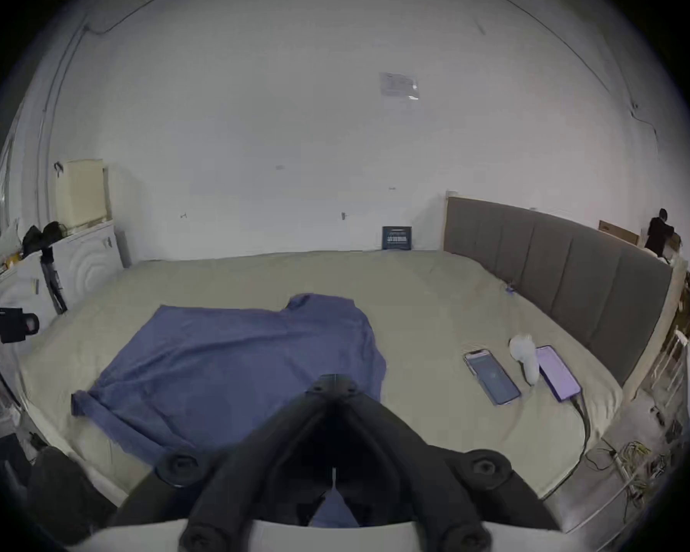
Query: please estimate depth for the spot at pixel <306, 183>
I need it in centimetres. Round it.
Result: 109 cm
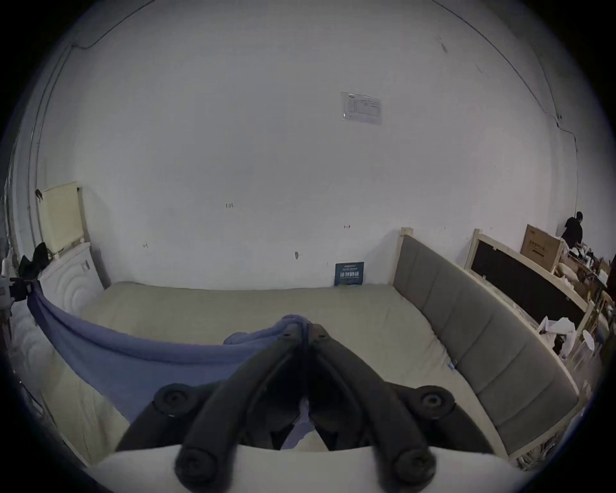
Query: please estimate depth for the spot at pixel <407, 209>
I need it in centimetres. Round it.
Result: 95 cm
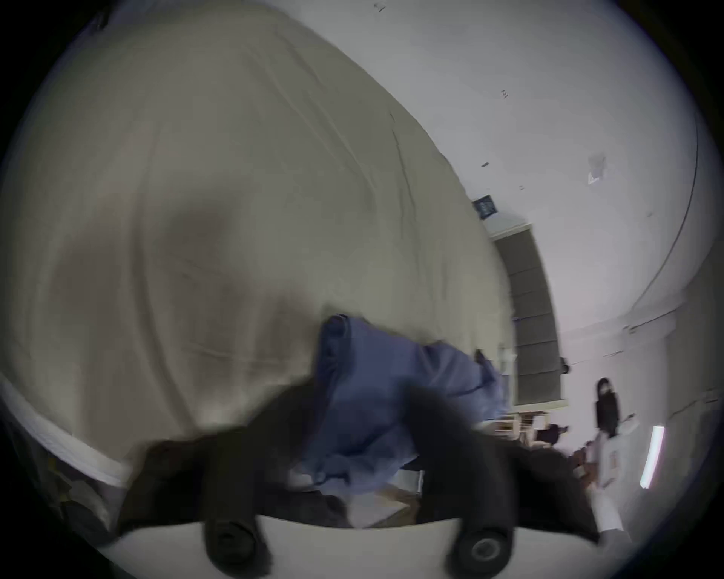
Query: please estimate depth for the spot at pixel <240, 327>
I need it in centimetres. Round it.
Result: 12 cm
